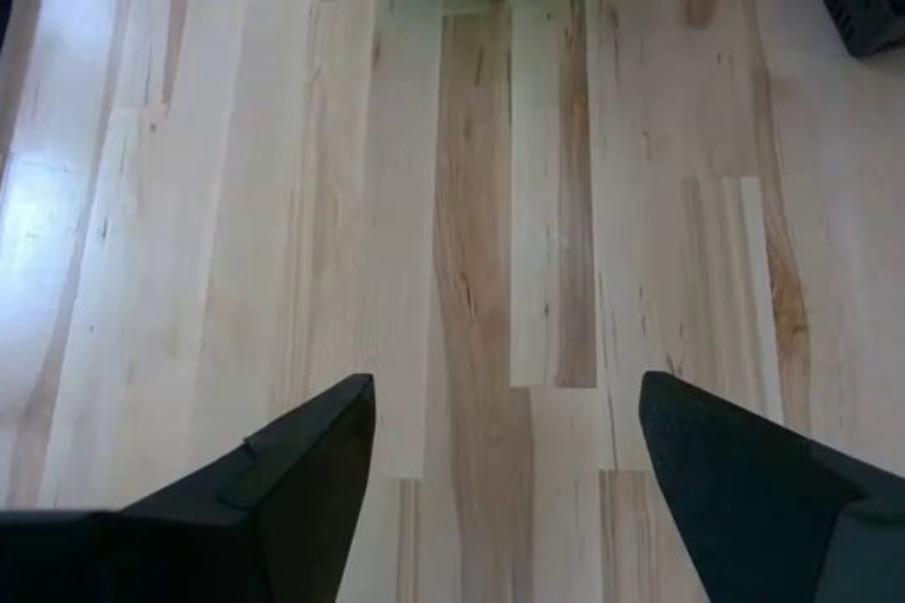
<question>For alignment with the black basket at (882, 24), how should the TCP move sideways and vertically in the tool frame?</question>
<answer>0.194m to the right, then 0.096m up</answer>
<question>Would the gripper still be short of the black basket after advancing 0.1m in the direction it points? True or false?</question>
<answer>True</answer>
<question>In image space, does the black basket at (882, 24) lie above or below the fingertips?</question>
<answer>Above</answer>
